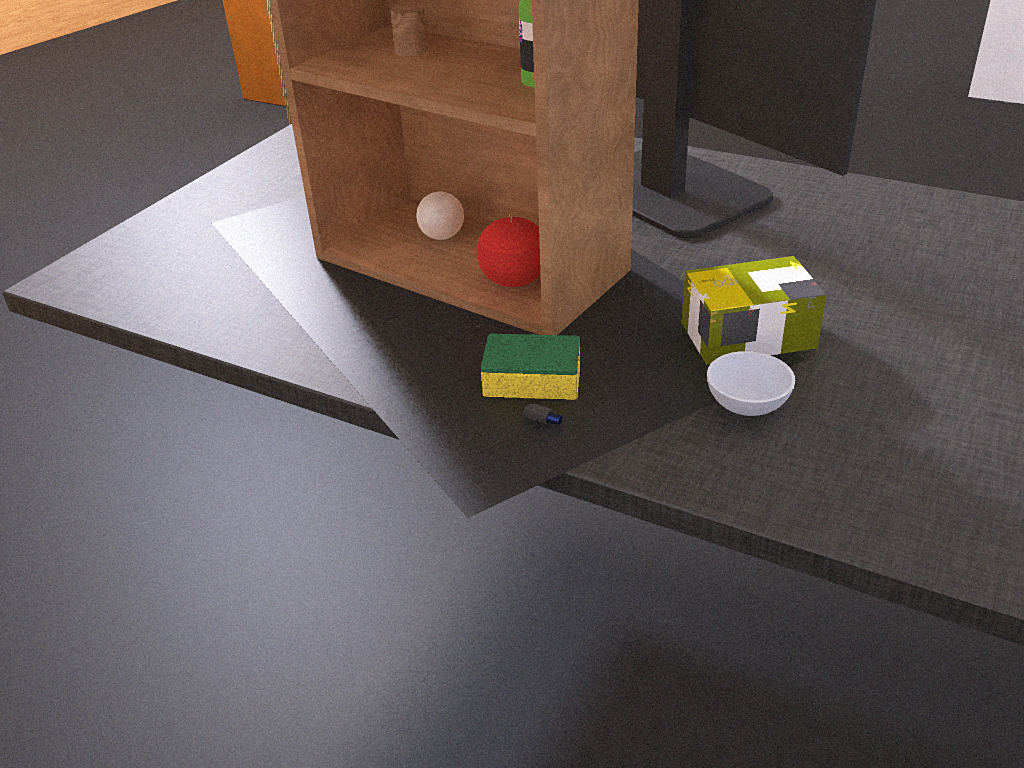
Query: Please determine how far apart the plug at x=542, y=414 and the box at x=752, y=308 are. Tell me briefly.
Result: It's about 0.231 meters.
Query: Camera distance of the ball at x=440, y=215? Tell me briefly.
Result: I'd say 1.171 meters.
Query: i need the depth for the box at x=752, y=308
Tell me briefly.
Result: Roughly 0.970 meters.
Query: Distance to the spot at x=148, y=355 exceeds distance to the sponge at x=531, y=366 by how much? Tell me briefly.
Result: Roughly 0.155 meters.
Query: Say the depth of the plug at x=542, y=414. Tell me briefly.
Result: It's roughly 0.932 meters from the lens.
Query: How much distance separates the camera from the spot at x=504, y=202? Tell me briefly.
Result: It's about 1.215 meters away.
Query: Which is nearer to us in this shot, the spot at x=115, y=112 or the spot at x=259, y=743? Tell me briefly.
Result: The spot at x=259, y=743.
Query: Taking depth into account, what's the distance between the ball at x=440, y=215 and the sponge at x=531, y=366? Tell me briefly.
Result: About 0.302 meters apart.
